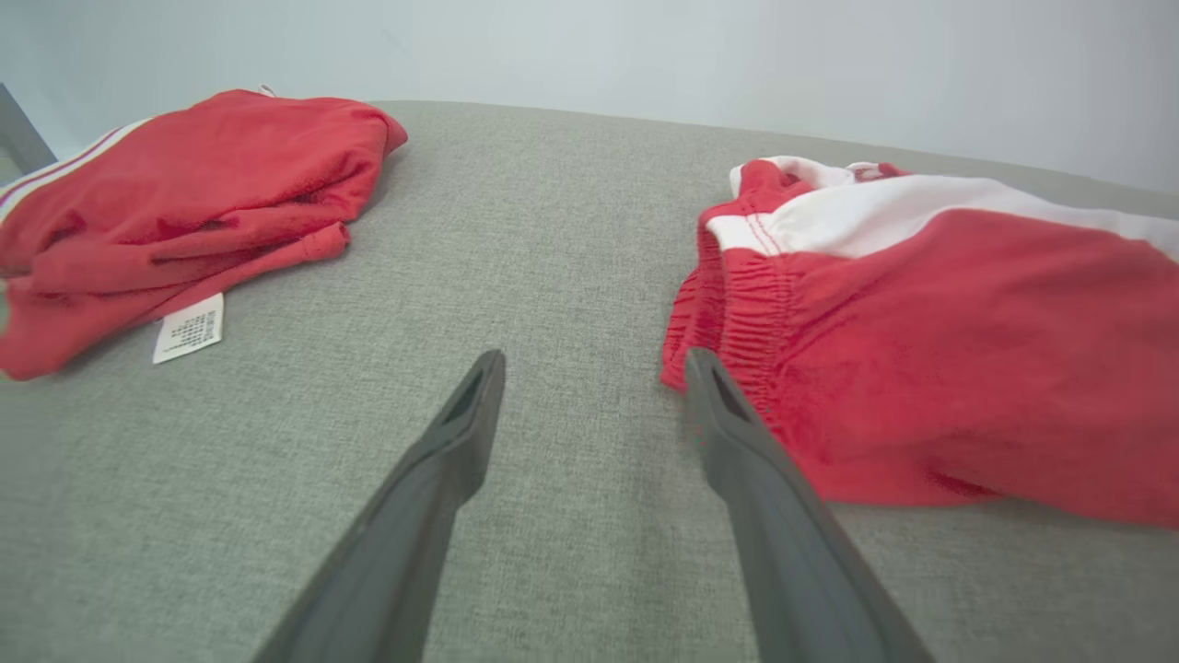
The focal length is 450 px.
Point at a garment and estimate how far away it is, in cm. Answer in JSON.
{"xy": [920, 368], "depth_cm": 14.0}
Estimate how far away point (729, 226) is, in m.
0.15
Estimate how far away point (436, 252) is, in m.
0.22
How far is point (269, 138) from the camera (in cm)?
25.1
